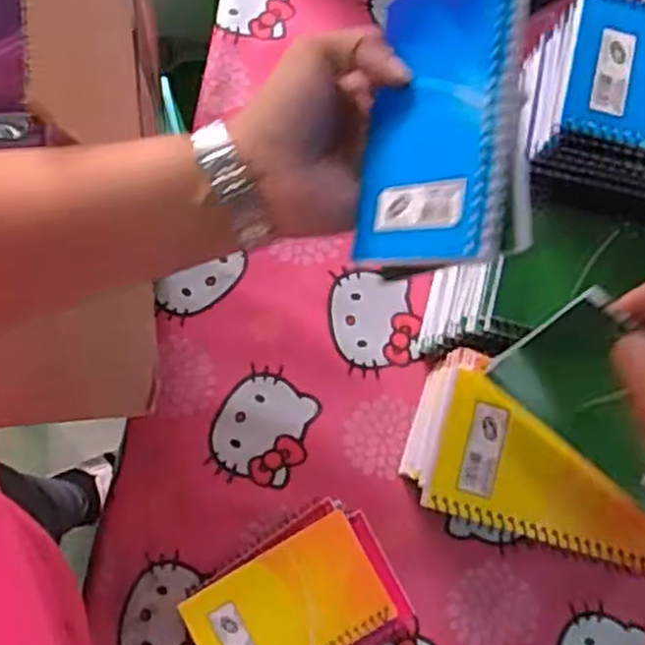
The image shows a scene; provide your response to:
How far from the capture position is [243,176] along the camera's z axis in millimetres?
350

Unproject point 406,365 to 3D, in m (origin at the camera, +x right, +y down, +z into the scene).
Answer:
(0.066, 0.033, 0.630)

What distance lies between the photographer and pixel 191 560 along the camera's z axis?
1.937ft

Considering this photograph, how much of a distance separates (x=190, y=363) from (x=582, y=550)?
11.87 inches

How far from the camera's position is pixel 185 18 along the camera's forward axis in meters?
1.197

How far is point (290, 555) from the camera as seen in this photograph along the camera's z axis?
563mm

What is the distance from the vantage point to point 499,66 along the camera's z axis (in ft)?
1.034

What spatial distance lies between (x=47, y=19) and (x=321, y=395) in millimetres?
401

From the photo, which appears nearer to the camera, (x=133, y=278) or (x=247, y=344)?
(x=133, y=278)

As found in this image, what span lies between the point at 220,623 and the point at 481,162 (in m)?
0.384

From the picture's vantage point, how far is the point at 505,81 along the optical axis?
311 mm

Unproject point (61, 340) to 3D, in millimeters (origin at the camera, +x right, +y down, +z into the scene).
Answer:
(-165, 12, 484)

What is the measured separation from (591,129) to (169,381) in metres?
0.350

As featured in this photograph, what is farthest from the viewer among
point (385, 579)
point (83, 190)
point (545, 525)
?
point (385, 579)

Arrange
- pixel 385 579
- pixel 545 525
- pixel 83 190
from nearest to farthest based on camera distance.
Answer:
pixel 83 190, pixel 545 525, pixel 385 579

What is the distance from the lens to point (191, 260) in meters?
0.365

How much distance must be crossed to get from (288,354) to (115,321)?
0.558 ft

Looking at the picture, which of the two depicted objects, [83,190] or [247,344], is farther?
[247,344]

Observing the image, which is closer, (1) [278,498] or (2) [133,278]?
(2) [133,278]

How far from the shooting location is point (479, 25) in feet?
1.074

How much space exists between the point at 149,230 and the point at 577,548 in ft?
0.983

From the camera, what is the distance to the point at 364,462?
0.612 meters

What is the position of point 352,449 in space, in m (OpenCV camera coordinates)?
(0.022, 0.097, 0.613)
